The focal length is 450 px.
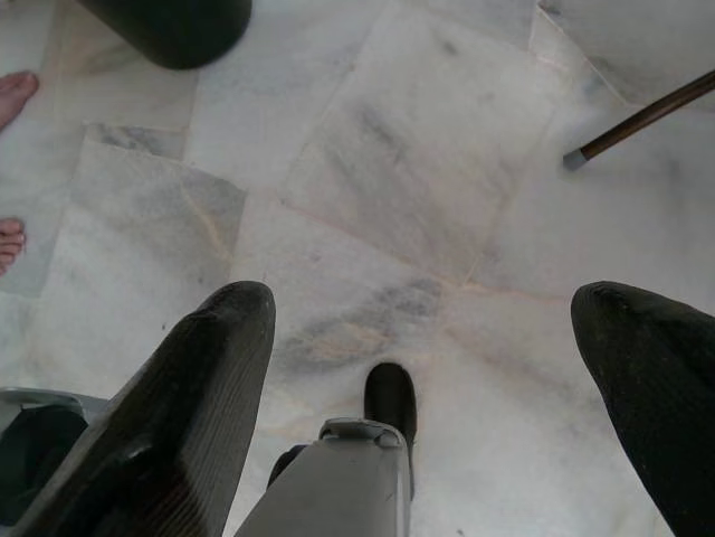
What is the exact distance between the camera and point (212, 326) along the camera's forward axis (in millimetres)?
71

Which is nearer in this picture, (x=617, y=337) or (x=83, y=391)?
(x=617, y=337)

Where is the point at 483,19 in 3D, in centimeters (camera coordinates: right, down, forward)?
(19.8, -38.6, 70.5)

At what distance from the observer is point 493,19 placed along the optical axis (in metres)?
0.703

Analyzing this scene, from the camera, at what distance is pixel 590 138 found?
2.185 ft

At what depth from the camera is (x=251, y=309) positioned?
0.084 m

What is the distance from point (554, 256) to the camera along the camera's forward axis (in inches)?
25.75

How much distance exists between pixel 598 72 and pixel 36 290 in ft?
3.173

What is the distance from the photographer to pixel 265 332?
0.096m

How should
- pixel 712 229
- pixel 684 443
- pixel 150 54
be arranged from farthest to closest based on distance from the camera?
pixel 150 54, pixel 712 229, pixel 684 443

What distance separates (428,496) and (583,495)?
8.32 inches

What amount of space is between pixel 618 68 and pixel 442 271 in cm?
40.2

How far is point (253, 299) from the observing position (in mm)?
88

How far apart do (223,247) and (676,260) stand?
66.8 cm

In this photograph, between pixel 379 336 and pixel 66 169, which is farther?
pixel 66 169

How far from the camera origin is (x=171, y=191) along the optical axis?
745mm

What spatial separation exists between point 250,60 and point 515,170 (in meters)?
0.469

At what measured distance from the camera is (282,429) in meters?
0.661

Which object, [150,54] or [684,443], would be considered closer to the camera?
[684,443]

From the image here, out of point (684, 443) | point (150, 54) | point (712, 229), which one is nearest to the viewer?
point (684, 443)

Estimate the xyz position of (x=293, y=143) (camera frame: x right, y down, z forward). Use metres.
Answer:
(-0.102, -0.194, 0.721)

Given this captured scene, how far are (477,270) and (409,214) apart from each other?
5.12 inches

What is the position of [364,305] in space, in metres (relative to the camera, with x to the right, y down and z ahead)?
(0.011, 0.060, 0.670)
